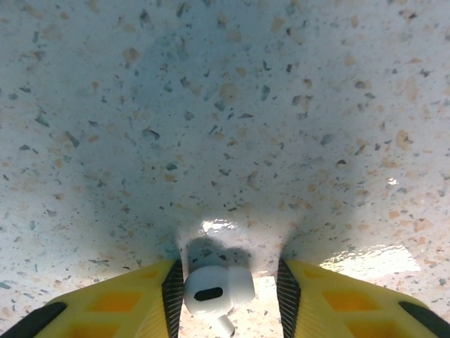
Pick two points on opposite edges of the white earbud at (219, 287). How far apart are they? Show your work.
Actual span ~ 1.7 cm
Endpoints: (203, 318), (231, 267)
Span in pixels = sqrt((231 - 203)**2 + (318 - 267)**2) = 58 px
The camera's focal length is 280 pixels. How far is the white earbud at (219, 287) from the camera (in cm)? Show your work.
Depth = focal length * actual span / span in pixels = 280 * 1.7 / 58 = 8.2 cm
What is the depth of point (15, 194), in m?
0.083
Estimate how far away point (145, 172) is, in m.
0.078
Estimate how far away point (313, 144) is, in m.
0.073
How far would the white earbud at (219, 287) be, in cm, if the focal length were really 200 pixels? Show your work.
Depth = focal length * actual span / span in pixels = 200 * 1.7 / 58 = 5.9 cm
